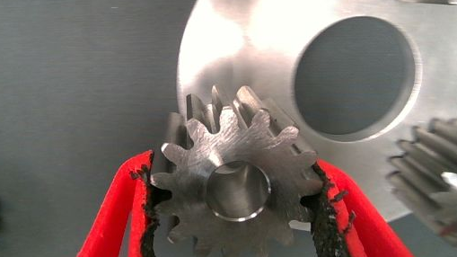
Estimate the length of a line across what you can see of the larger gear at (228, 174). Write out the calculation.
True size ≈ 4.0 cm
Opposite edges: (167, 142), (310, 218)
Size in the image = √((310 - 167)² + (218 - 142)²) = 162 px
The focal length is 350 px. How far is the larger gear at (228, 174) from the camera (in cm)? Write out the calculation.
Depth = focal length · true size / size in the image = 350 · 4.0 / 162 = 8.6 cm
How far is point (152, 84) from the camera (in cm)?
14.2
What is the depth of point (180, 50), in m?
0.134
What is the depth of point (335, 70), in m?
0.145
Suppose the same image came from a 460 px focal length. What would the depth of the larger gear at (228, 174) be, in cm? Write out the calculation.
Depth = focal length · true size / size in the image = 460 · 4.0 / 162 = 11.4 cm
